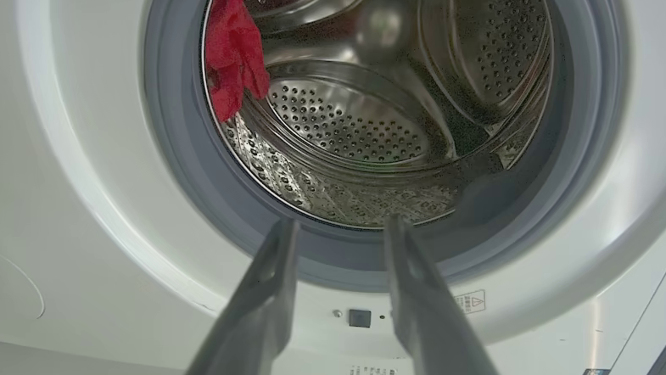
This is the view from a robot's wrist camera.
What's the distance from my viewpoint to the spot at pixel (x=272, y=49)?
0.684 m

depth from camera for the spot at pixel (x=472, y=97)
0.672 m

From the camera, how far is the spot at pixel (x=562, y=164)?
0.305 m

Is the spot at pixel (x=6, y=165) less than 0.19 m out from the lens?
no

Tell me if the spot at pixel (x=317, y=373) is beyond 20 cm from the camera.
yes

